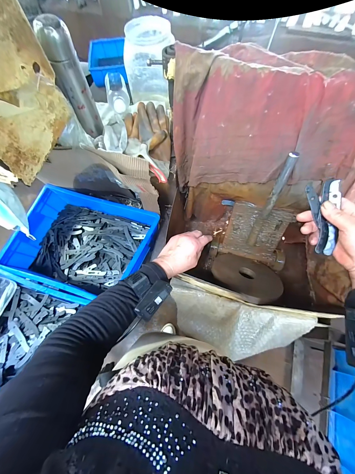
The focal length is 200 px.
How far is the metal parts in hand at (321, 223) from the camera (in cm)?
34.1
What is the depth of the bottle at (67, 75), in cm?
46.7
